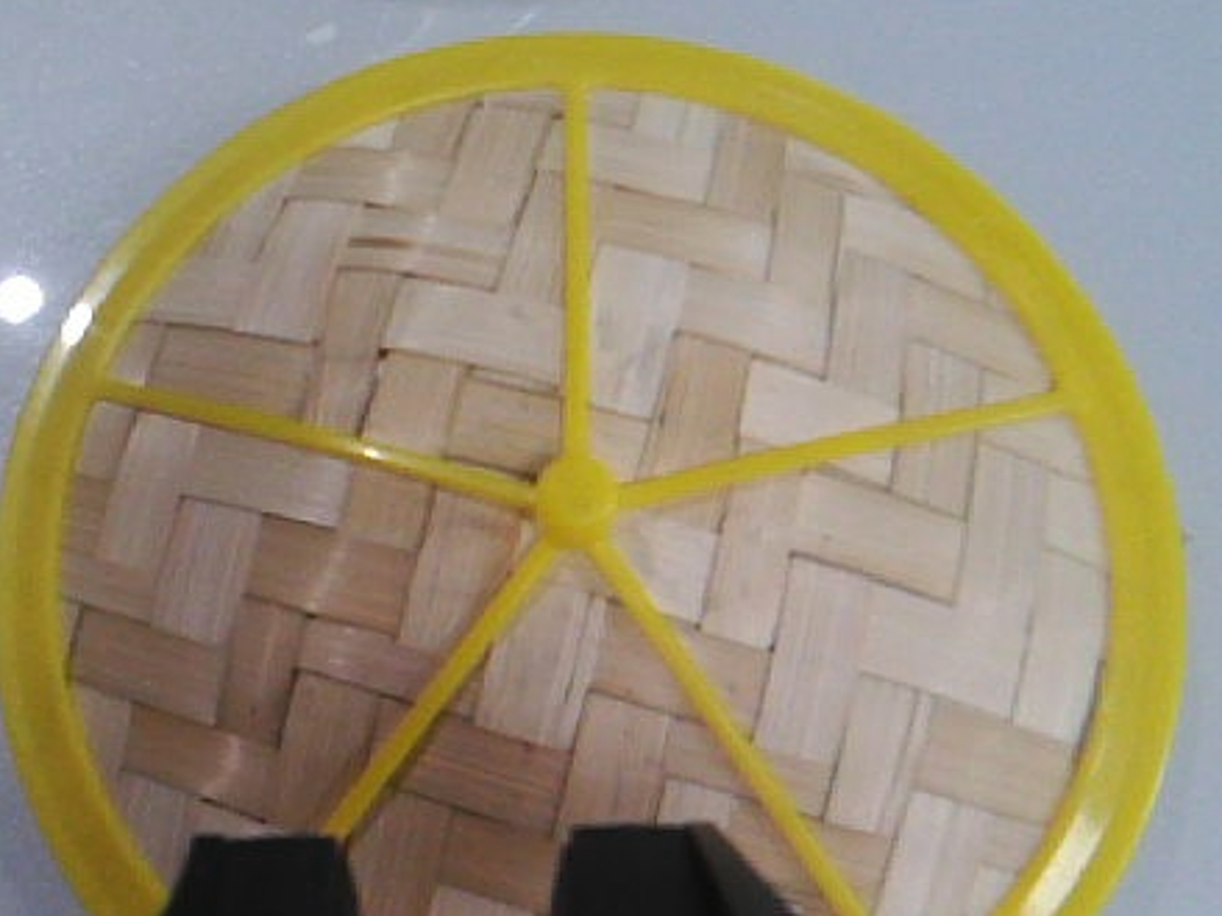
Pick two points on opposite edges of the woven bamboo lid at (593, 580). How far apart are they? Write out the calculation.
Real size ≈ 21.6 cm
Edges: (20, 755), (1141, 414)
Size in the image = √((1141 − 20)² + (755 − 414)²) = 1172 px
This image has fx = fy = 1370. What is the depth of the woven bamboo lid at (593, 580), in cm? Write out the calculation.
Distance from the camera = focal length × real size / size in the image = 1370 × 21.6 / 1172 = 25.2 cm
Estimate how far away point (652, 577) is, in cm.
23.3
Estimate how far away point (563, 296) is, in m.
0.25
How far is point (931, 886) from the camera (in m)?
0.23
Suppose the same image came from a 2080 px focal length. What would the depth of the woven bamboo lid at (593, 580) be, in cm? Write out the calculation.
Distance from the camera = focal length × real size / size in the image = 2080 × 21.6 / 1172 = 38.3 cm
